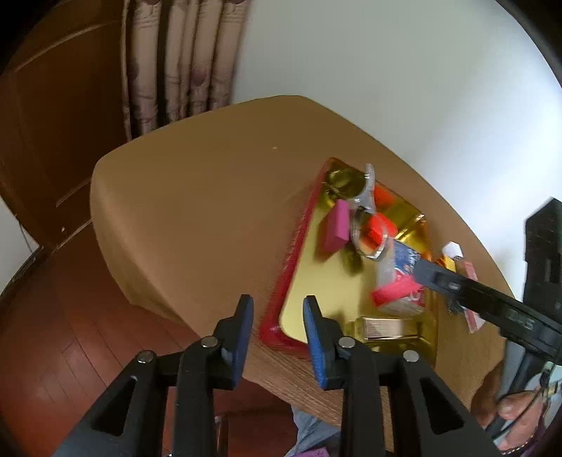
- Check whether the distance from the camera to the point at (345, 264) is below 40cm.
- yes
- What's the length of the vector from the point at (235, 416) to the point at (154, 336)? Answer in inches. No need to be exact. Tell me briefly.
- Taking depth into account, the point at (235, 416) and the point at (154, 336) are 15in apart.
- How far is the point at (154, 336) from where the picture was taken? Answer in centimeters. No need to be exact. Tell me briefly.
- The point at (154, 336) is at a depth of 61cm.
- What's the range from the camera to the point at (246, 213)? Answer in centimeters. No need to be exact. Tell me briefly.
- From the lens, the point at (246, 213) is about 25cm away.
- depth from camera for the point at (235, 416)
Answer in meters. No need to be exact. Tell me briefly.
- The depth of the point at (235, 416) is 0.54m.
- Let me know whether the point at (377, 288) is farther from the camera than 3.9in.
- yes
